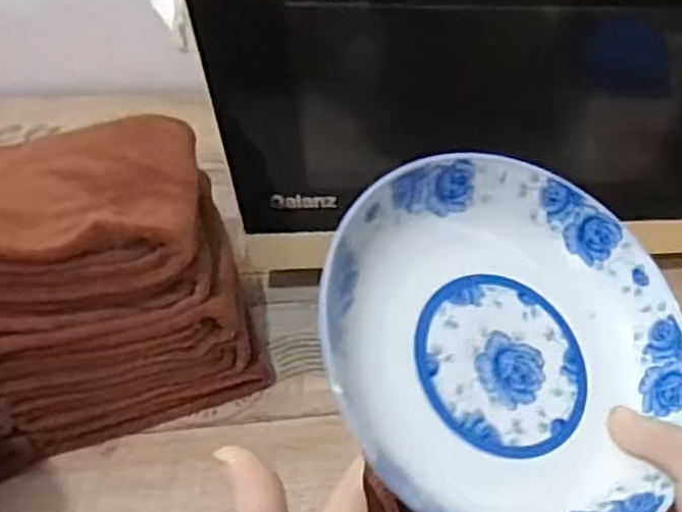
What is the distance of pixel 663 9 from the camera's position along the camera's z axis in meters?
0.717

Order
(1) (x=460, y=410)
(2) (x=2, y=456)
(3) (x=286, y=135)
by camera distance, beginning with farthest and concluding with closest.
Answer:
(3) (x=286, y=135)
(2) (x=2, y=456)
(1) (x=460, y=410)

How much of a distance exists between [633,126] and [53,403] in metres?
0.589

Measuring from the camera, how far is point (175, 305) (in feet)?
1.532

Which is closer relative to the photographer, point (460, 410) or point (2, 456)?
point (460, 410)

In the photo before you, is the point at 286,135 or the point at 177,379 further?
the point at 286,135

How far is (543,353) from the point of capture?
344 millimetres

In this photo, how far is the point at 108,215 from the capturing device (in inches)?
17.84

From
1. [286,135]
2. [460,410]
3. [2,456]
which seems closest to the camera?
[460,410]

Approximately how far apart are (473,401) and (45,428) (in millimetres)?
286

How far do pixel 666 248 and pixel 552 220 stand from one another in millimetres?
227

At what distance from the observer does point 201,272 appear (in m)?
0.461

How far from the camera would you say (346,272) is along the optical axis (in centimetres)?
30.7

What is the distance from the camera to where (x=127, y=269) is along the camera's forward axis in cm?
45.3

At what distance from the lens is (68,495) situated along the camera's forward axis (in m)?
0.478

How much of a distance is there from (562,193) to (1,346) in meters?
0.319

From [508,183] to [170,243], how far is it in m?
0.194

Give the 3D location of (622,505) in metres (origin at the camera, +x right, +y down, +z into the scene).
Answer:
(0.125, 0.113, 0.297)

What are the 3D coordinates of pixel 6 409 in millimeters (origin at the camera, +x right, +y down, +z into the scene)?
(-183, 91, 473)

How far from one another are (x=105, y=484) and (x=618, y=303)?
0.327 meters

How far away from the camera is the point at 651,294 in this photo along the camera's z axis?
35.6cm

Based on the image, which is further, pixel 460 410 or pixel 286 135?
pixel 286 135

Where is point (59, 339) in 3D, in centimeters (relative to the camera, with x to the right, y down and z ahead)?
(-15.1, 5.0, 46.2)
